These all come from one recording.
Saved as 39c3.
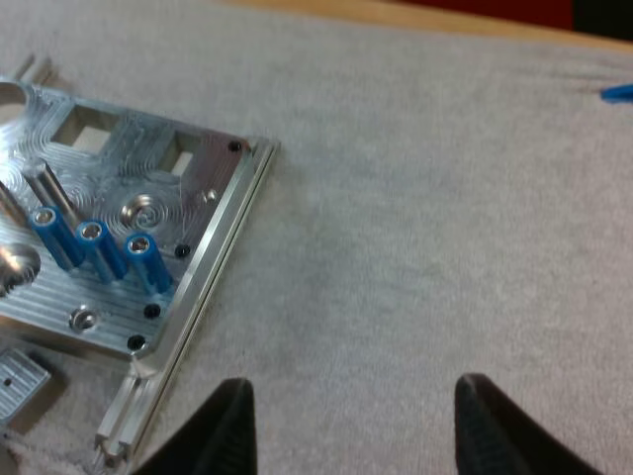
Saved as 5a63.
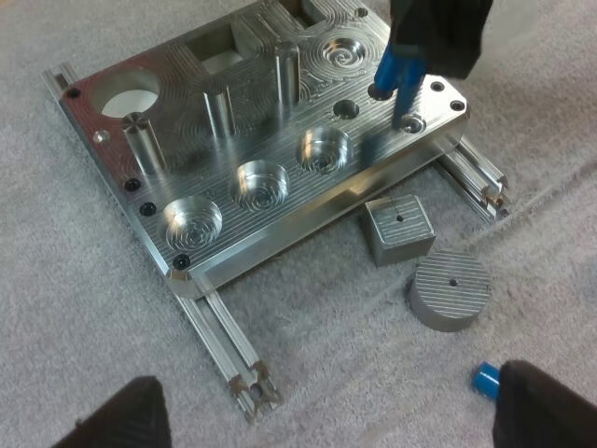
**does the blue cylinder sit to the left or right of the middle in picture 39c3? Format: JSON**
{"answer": "left"}

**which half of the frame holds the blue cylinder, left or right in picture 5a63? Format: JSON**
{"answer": "right"}

